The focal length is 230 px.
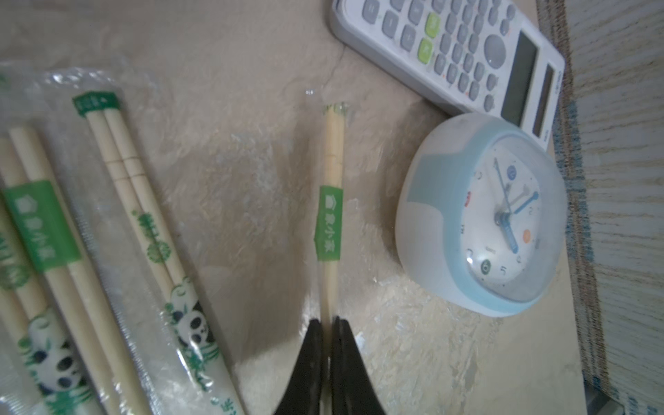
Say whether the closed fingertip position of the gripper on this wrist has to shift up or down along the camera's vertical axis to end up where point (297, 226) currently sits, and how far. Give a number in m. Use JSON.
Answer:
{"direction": "up", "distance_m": 0.041}

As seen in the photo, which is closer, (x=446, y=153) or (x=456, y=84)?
(x=446, y=153)

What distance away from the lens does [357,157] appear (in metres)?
0.126

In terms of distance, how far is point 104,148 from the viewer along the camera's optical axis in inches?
3.43

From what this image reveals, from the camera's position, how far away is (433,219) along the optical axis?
0.348ft

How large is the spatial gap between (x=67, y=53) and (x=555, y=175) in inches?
9.44

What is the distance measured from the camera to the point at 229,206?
0.342ft

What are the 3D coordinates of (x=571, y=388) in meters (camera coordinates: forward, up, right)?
(0.221, -0.161, 0.231)

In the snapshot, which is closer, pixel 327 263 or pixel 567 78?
pixel 327 263

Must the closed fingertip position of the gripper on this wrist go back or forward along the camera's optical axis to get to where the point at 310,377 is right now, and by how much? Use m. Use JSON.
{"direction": "back", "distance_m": 0.028}

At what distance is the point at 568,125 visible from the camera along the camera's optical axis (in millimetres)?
222

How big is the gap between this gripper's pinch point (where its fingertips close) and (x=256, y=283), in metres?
0.040

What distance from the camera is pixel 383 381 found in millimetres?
137

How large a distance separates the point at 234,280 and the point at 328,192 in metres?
0.056

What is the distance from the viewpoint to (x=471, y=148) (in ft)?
0.352

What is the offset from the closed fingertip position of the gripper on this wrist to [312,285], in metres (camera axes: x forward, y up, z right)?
(0.024, 0.013, -0.008)

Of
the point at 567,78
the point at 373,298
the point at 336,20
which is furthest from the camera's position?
the point at 567,78

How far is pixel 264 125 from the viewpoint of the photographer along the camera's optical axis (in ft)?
0.356

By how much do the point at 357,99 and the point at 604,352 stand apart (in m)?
0.358

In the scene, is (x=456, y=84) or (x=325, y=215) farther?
(x=456, y=84)

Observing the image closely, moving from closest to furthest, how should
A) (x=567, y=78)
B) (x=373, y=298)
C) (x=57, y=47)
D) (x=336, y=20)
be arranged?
1. (x=57, y=47)
2. (x=336, y=20)
3. (x=373, y=298)
4. (x=567, y=78)

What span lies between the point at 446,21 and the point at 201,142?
141mm

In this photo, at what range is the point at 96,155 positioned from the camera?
8.7 centimetres

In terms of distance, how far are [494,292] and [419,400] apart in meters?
0.084

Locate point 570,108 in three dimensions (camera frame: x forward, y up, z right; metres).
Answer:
(0.218, 0.086, 0.228)

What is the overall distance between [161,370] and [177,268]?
0.039m

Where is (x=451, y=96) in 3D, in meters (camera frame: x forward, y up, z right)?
(0.134, 0.058, 0.071)
